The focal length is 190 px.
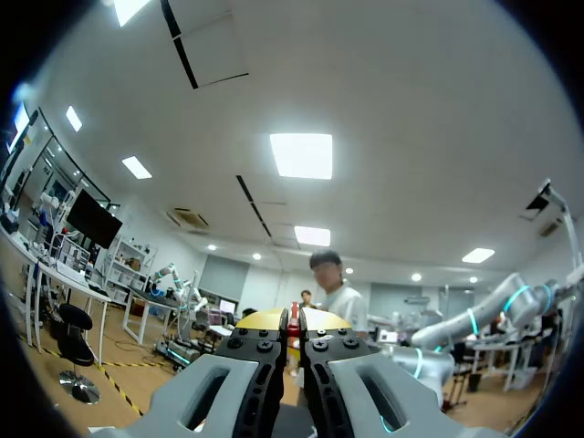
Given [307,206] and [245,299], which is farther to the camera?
[245,299]

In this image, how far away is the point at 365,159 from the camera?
1.756m

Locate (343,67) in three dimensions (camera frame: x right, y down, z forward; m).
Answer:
(0.336, -1.127, 1.011)

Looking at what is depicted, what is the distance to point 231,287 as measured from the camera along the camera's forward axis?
17.929 feet

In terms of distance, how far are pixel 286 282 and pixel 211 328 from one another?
3488 millimetres

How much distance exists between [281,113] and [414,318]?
2915 mm

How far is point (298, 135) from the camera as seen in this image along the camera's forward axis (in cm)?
162.0

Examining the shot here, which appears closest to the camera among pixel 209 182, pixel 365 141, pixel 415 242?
pixel 365 141

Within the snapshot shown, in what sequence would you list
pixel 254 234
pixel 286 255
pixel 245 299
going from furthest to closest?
pixel 245 299
pixel 286 255
pixel 254 234

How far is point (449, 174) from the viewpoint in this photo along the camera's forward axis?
156.9cm

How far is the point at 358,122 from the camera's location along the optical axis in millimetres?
1420

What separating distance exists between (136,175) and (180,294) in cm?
246.6

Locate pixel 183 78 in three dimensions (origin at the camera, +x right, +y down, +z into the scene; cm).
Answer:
(-103.2, -135.3, 115.0)

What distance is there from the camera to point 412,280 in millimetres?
4366

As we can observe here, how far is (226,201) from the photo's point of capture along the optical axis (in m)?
2.974

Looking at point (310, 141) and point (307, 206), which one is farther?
point (307, 206)

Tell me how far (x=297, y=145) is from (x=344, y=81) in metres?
0.769

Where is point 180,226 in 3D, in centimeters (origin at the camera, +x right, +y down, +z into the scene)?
(-306.6, 3.3, 445.0)

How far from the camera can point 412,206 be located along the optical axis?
219.4 centimetres

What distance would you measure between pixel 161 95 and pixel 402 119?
2341 mm

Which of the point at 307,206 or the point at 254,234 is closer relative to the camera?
the point at 307,206

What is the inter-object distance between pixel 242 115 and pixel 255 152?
1.605ft

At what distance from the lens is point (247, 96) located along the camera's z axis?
1.352 metres
